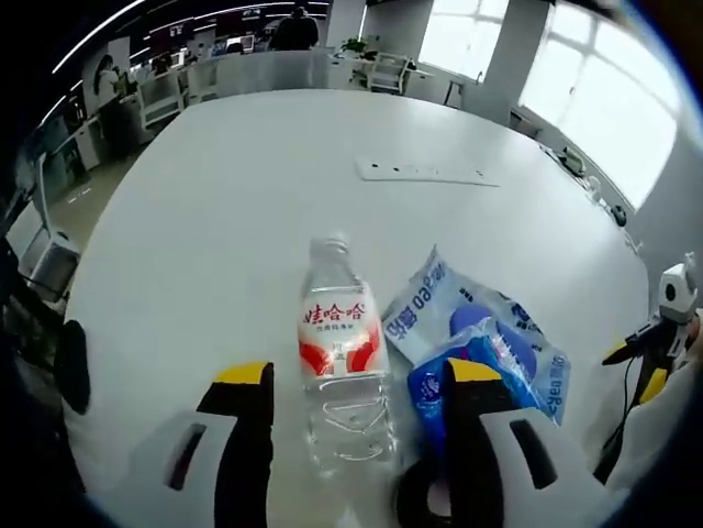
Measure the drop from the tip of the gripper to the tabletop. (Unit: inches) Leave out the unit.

1.7

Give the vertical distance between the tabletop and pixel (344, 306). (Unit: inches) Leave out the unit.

2.2

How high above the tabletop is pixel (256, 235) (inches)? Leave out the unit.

0.0

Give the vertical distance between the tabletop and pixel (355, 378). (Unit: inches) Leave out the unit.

2.1

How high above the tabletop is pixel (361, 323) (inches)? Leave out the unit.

2.2

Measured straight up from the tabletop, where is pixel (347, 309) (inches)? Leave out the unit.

2.2

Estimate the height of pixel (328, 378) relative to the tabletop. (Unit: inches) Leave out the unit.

2.1

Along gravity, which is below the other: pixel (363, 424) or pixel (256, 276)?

pixel (256, 276)

